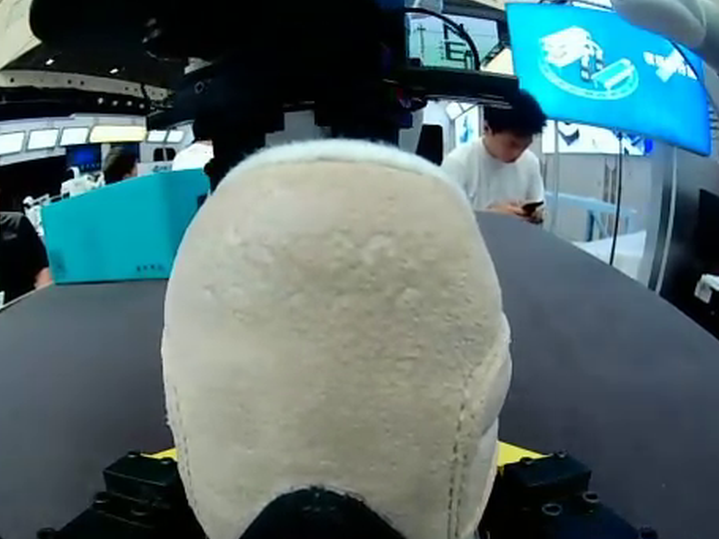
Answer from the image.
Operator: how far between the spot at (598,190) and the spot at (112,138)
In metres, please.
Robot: 8.127 metres
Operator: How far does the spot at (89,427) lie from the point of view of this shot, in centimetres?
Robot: 13.0 centimetres
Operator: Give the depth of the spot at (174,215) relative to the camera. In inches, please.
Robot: 14.7 inches
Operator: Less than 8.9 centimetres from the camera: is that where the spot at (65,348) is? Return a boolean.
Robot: false
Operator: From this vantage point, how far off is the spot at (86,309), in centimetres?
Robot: 29.7 centimetres
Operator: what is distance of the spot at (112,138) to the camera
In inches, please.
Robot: 199.9 inches
